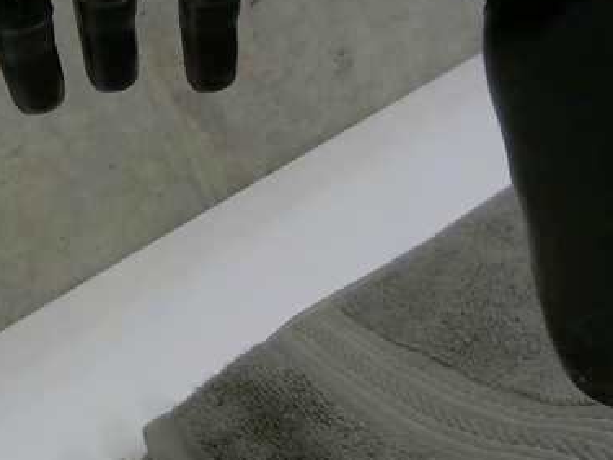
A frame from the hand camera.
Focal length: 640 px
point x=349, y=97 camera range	763 mm.
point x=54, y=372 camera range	426 mm.
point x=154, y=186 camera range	659 mm.
